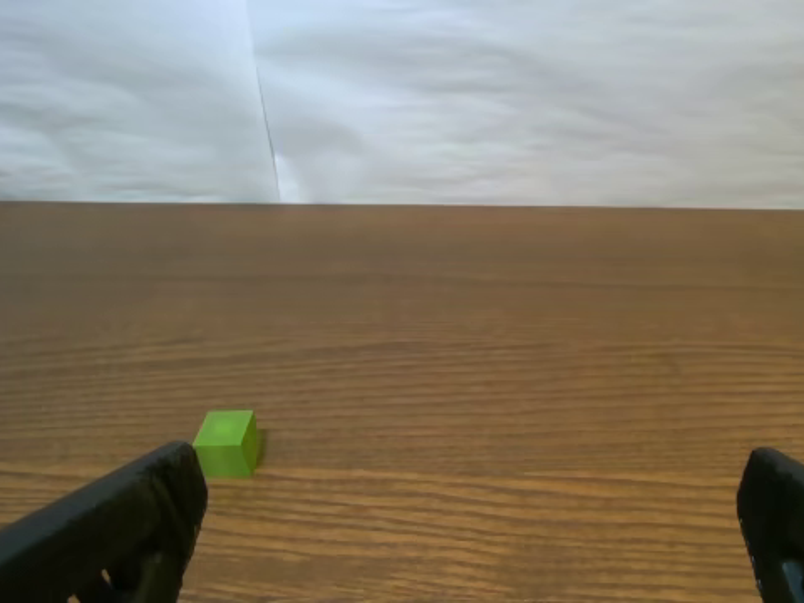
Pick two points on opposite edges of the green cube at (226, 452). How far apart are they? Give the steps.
Actual size: about 3.6 cm
Edges: (226, 411), (226, 476)
Apparent size = 476 - 411 = 65 px
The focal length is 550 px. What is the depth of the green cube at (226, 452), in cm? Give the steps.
Distance from the camera = focal length * actual size / apparent size = 550 * 3.6 / 65 = 30.5 cm
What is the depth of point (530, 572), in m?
0.260
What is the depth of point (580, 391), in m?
0.365
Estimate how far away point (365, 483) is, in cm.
30.2
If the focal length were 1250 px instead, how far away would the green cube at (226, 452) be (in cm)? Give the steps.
Distance from the camera = focal length * actual size / apparent size = 1250 * 3.6 / 65 = 69.2 cm
